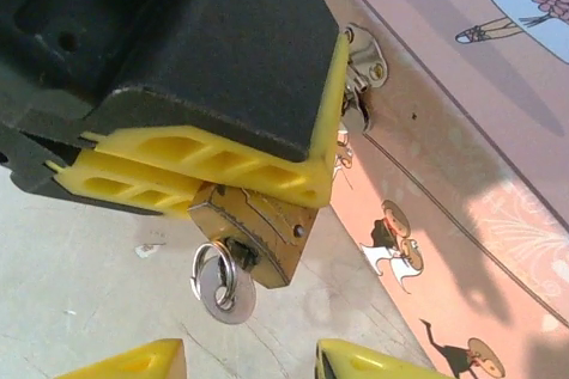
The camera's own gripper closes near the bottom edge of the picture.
- the brass padlock from gripper fingertips: 3 centimetres
- fingertips → the key: 2 centimetres
